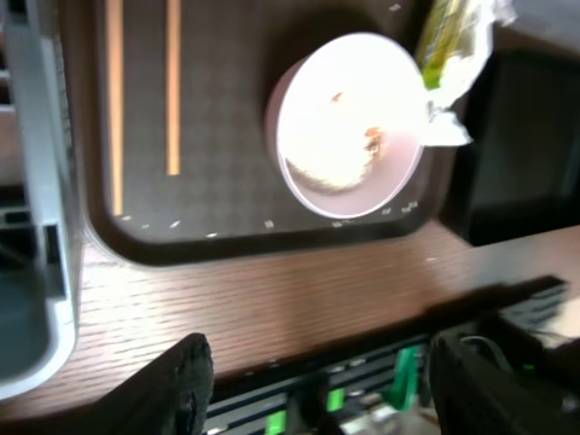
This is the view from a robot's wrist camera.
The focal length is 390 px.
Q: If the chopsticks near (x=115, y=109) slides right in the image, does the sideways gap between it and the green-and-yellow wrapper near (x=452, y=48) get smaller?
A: yes
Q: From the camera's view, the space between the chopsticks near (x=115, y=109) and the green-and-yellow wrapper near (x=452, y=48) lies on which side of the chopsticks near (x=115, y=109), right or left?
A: right
